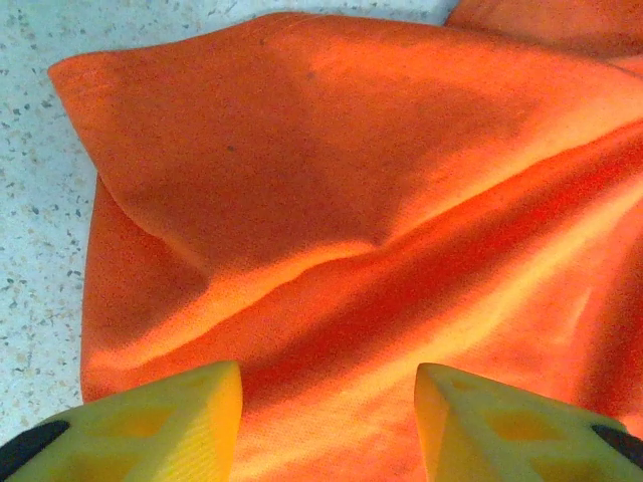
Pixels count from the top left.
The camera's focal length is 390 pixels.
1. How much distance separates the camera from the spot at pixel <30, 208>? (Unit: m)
0.166 metres
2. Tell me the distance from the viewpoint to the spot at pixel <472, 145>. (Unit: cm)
16.9 centimetres
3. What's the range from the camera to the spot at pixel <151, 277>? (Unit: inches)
6.3 inches
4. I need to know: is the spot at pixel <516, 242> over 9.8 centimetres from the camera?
yep
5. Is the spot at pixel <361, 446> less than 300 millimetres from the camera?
yep
